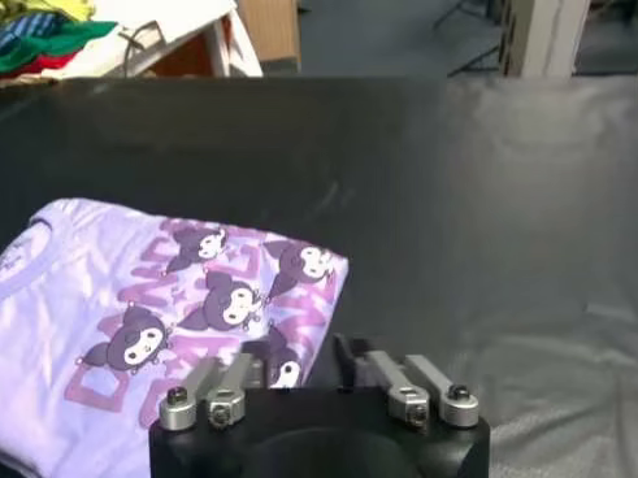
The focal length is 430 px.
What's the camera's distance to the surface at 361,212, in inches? Around 14.6 inches.
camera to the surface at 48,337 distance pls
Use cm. Roughly 25.4 centimetres from the viewpoint.
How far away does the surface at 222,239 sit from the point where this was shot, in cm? The depth is 31.0 centimetres.
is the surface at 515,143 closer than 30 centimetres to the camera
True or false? false
